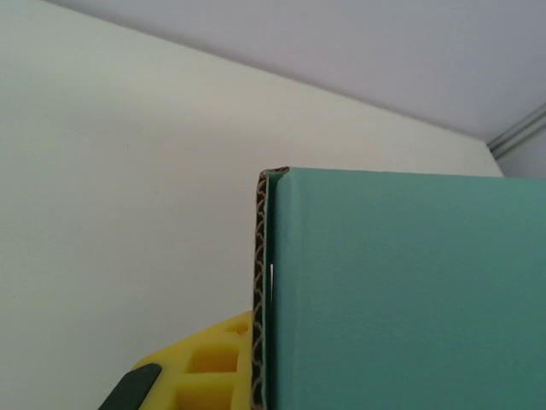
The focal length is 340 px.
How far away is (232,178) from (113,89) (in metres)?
0.163

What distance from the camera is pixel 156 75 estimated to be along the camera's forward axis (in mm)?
401

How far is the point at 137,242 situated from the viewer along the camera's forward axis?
28.9 centimetres

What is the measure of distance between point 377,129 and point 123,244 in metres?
0.440

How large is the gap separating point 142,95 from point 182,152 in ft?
0.281

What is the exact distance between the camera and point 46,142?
0.299m

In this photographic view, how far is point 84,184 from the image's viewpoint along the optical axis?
0.295 m

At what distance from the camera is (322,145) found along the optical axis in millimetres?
470

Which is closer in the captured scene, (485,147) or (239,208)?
(239,208)

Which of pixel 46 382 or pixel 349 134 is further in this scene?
pixel 349 134

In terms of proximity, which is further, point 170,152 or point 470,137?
point 470,137

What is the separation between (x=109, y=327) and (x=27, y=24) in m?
0.339

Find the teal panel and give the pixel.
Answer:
(402, 290)

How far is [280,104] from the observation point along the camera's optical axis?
0.476 meters

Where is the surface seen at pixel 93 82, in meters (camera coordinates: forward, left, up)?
(0.356, 0.190, 0.131)

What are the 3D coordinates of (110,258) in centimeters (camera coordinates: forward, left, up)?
(27.2, 13.1, -4.4)

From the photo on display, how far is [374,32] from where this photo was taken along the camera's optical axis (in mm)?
472

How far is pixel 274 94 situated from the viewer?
1.587 feet
